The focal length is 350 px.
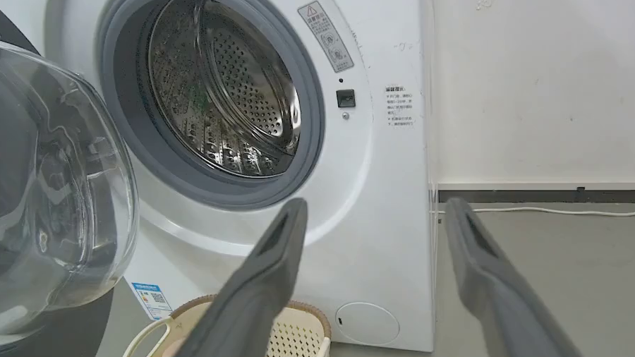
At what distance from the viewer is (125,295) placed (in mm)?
945

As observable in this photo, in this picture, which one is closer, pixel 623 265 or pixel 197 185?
pixel 197 185

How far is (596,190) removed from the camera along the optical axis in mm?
829

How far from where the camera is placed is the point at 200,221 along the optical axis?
616mm

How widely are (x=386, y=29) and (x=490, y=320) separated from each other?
1.132ft

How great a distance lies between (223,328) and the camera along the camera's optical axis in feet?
0.231

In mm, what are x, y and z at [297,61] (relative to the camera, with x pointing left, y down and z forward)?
(23, -141, 426)

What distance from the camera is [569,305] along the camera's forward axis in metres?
0.617

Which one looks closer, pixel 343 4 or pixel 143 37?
pixel 343 4

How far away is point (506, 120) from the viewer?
0.836 m

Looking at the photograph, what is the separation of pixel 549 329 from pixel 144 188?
2.125 ft

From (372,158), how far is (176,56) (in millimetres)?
445

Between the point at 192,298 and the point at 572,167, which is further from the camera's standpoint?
the point at 572,167

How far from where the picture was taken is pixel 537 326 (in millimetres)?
60

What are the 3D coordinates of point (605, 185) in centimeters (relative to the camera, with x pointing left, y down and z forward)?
(-76.4, 1.8, 81.6)

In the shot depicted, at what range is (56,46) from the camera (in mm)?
536

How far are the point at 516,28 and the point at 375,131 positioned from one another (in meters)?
0.579
